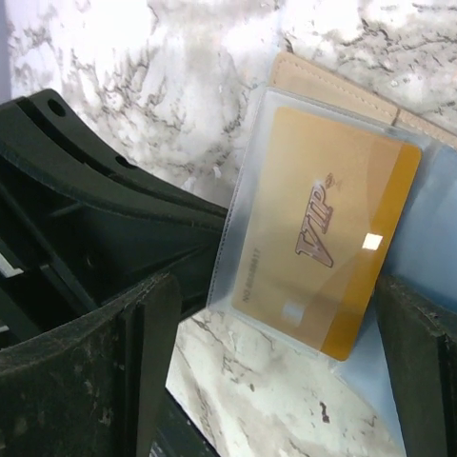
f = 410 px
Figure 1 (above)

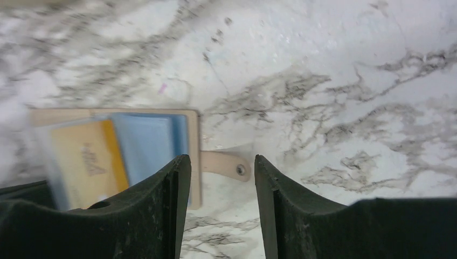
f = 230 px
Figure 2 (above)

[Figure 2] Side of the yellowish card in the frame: left.
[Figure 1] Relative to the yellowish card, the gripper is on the left.
